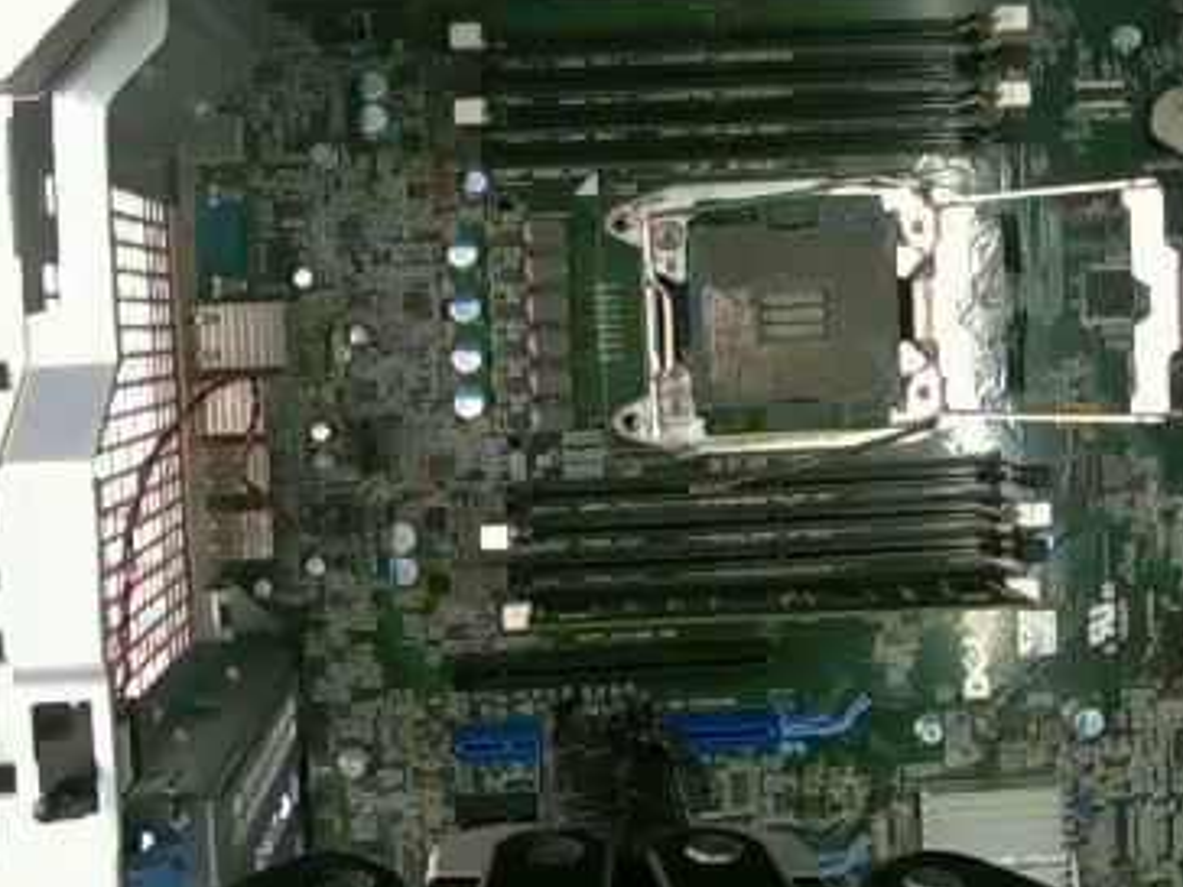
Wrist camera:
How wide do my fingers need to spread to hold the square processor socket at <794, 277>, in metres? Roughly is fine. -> ~0.06 metres
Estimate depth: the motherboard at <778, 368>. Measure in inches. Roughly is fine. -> ~14 inches
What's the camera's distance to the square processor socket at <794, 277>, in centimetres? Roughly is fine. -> ~36 centimetres
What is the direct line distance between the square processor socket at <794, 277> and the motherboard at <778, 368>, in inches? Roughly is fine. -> ~1 inch
